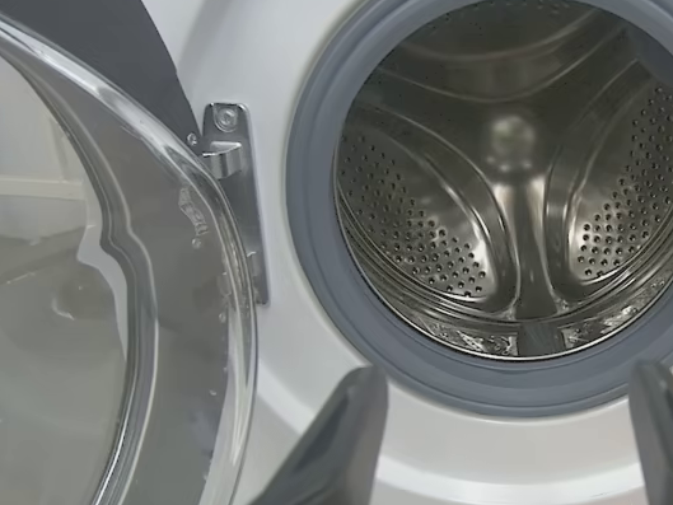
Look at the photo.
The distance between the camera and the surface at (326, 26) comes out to three hundred ninety-two millimetres.
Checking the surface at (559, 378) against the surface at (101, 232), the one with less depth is the surface at (101, 232).
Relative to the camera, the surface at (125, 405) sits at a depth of three hundred forty-six millimetres.
